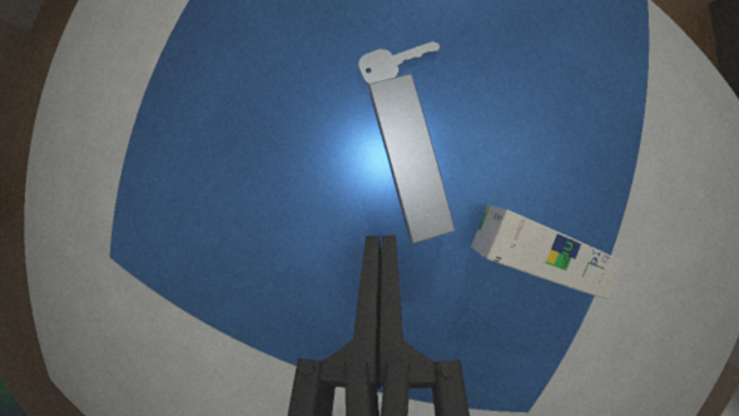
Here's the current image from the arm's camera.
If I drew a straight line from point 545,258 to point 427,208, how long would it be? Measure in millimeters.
80 millimeters
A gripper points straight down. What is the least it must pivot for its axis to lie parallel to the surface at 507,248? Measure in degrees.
90°
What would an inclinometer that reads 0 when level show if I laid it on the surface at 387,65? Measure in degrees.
0°
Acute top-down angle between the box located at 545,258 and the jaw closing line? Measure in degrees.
24°
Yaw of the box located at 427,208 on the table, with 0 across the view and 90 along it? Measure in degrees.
74°
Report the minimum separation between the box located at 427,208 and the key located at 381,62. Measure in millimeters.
4 millimeters
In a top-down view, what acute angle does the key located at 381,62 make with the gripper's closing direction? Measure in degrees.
22°
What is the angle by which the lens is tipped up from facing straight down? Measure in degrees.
6°
